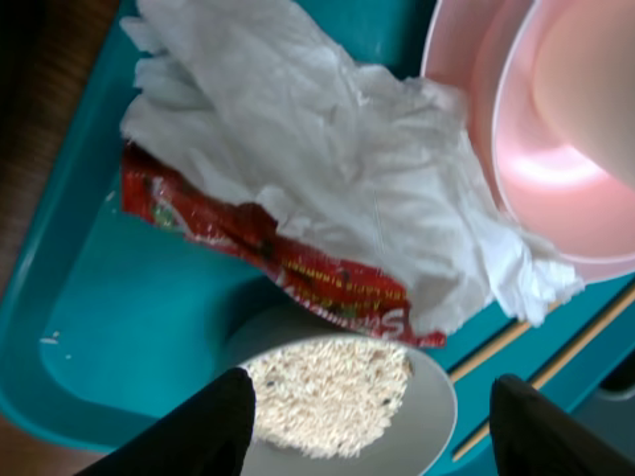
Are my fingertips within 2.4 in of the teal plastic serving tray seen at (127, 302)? no
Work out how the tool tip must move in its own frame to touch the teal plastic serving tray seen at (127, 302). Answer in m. 0.107 to the left; 0.035 down; 0.085 forward
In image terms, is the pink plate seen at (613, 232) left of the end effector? no
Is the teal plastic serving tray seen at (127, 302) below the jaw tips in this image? no
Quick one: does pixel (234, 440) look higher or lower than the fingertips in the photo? lower
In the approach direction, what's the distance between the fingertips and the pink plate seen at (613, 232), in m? 0.090
